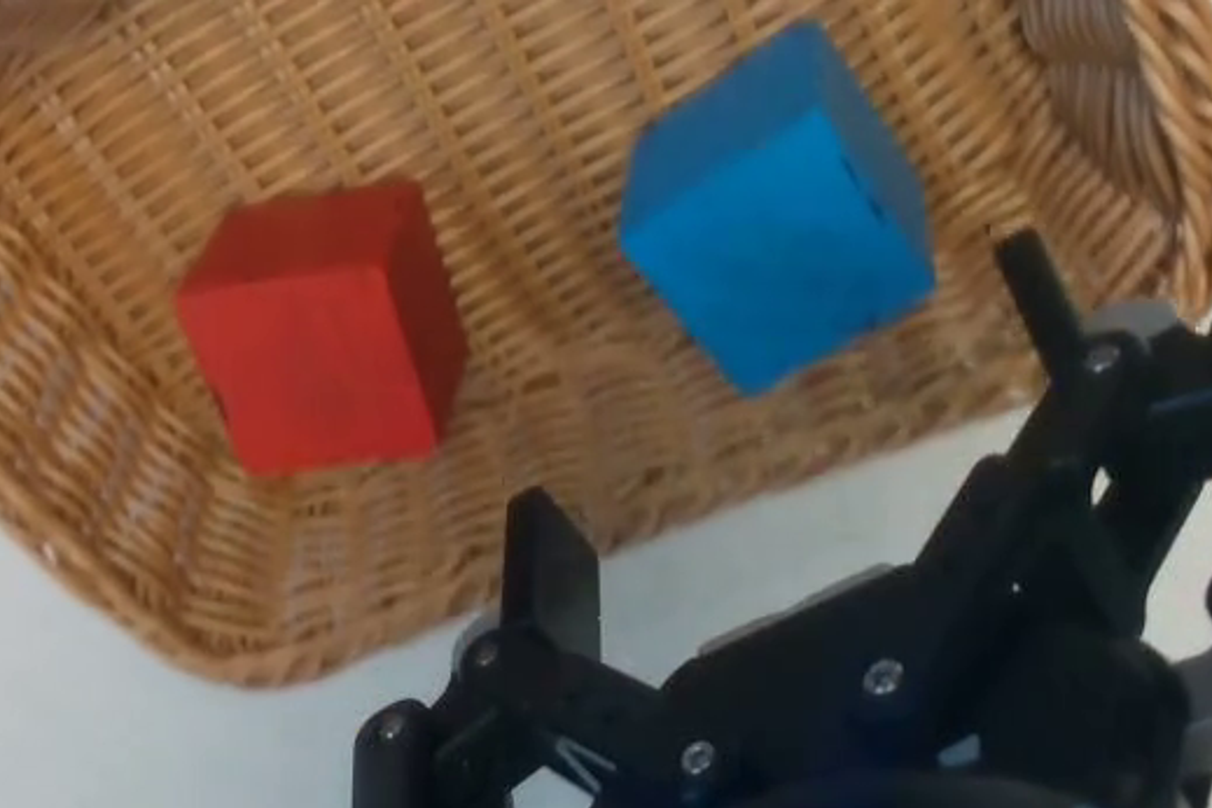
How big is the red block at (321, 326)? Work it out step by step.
True size ≈ 6.7 cm
Edges: (292, 199), (353, 461)
Size in pixels = sqrt((353 - 292)^2 + (461 - 199)^2) = 269 px
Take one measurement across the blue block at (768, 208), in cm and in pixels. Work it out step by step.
True size ≈ 6.6 cm
Edges: (693, 98), (856, 335)
Size in pixels = sqrt((856 - 693)^2 + (335 - 98)^2) = 288 px
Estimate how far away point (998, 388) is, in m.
0.316
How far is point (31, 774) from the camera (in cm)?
51.5
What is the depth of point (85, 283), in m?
0.374
